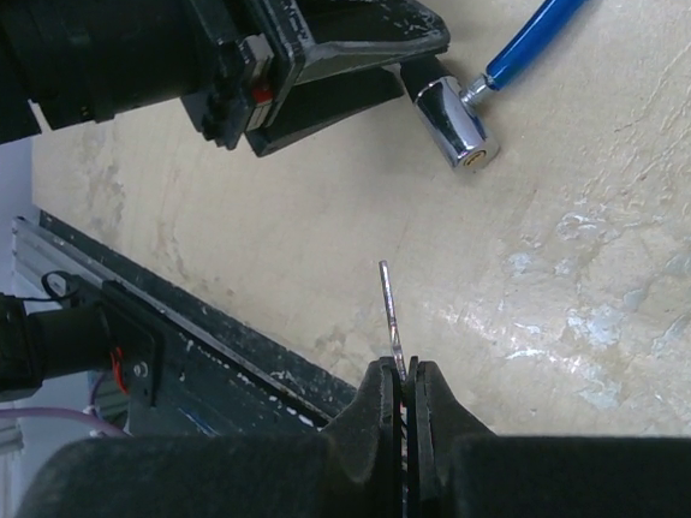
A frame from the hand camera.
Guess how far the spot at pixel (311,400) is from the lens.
13.8 inches
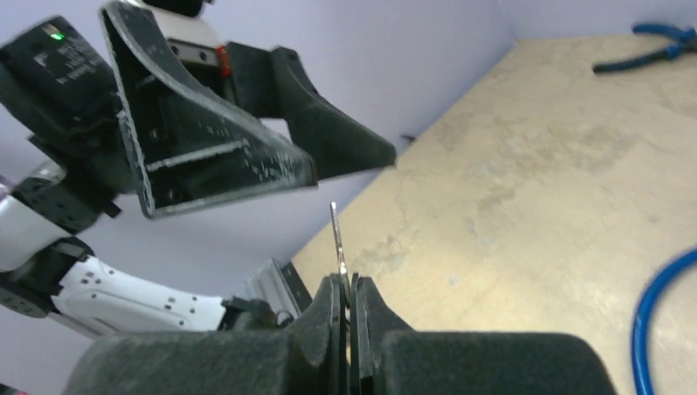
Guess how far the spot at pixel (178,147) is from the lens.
7.3 inches
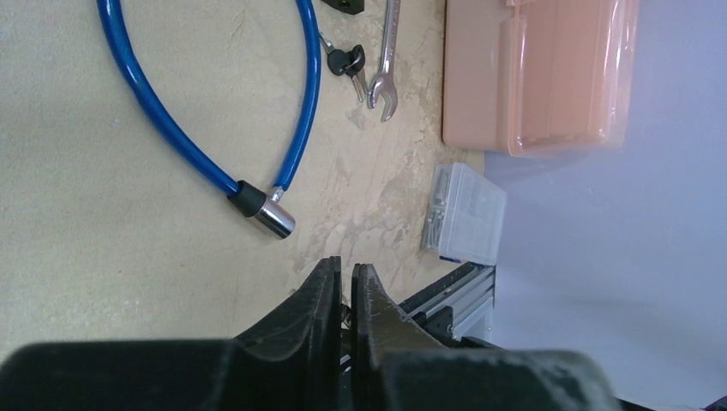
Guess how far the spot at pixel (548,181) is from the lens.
26.1 inches
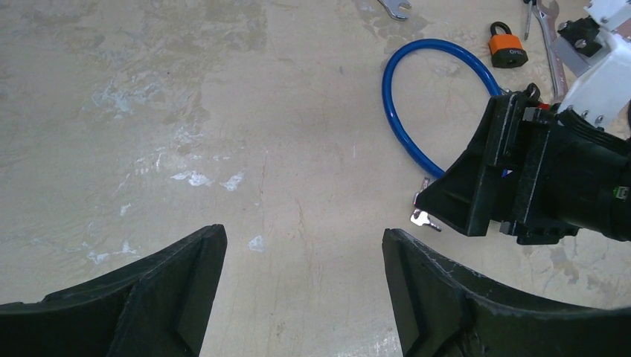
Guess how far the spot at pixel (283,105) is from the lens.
14.6 inches
